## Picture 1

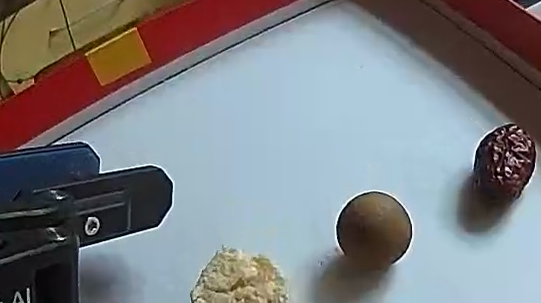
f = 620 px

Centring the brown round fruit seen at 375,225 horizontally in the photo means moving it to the left.
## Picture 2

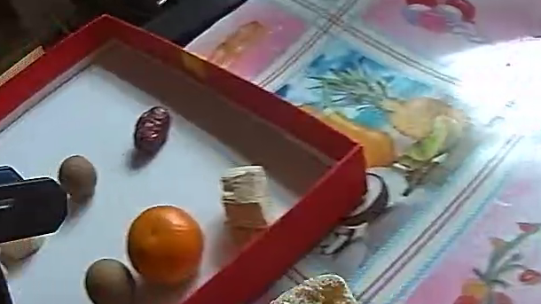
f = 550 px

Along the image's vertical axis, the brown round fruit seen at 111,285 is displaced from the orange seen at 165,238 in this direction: down.
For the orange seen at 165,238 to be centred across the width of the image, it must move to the right.
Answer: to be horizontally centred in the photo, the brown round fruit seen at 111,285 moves right.
